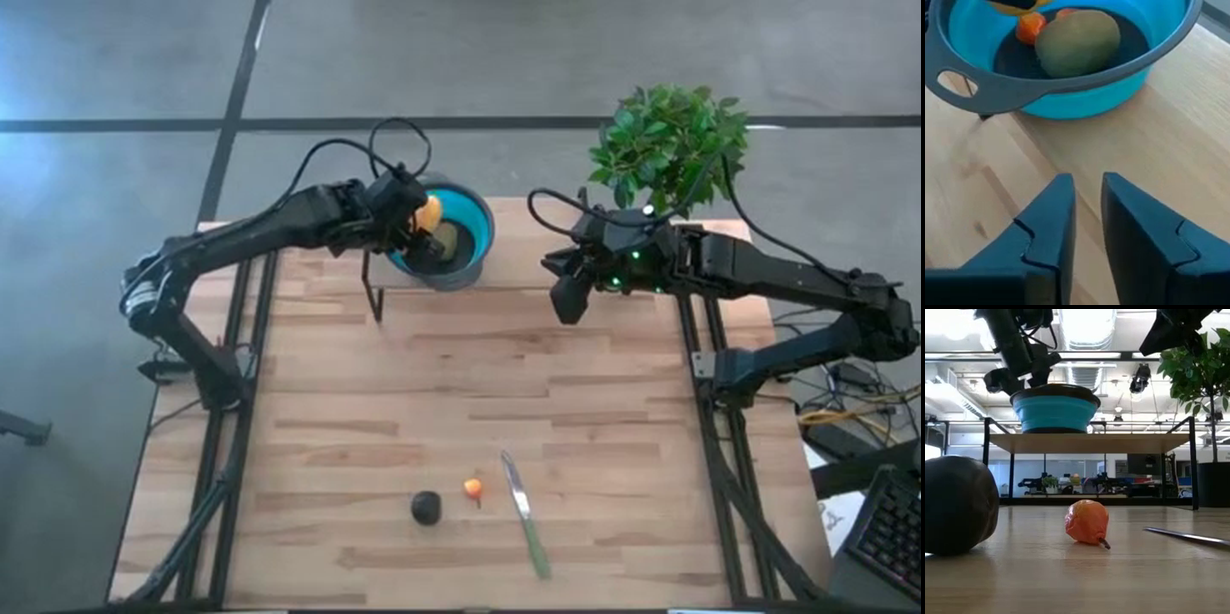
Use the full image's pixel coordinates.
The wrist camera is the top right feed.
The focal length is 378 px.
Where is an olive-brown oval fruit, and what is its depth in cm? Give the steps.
Location: (1079, 41)
Endpoints: (1035, 44), (1119, 44)
Size in the image = 1119 − 1035 = 84 px
Physical size ≈ 6.7 cm
Depth = focal length × physical size / size in the image = 378 × 6.7 / 84 = 30.1 cm
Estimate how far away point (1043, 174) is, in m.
0.451
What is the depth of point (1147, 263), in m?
0.069
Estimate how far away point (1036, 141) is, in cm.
30.1
